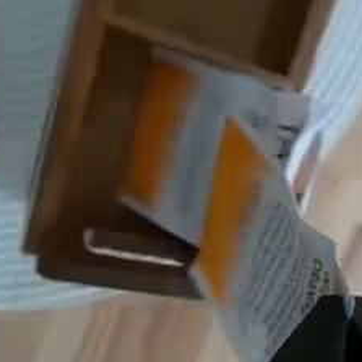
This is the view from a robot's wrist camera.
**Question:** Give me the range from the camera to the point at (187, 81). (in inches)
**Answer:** Roughly 8 in.

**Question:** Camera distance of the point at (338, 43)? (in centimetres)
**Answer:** The point at (338, 43) sits about 24 cm away.

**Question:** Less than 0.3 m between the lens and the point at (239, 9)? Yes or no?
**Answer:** yes

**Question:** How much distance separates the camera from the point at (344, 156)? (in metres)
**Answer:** Close to 0.26 m.

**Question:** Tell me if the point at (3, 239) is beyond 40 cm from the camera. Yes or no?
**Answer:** no

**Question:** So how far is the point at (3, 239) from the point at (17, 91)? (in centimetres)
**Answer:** Approximately 6 cm.

